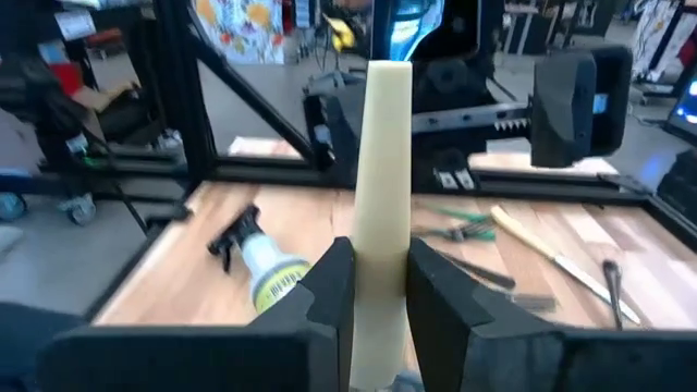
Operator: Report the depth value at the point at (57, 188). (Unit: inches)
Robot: 60.3 inches.
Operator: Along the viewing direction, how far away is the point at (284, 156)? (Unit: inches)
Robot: 25.1 inches.
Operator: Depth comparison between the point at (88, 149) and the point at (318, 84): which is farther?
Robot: The point at (88, 149).
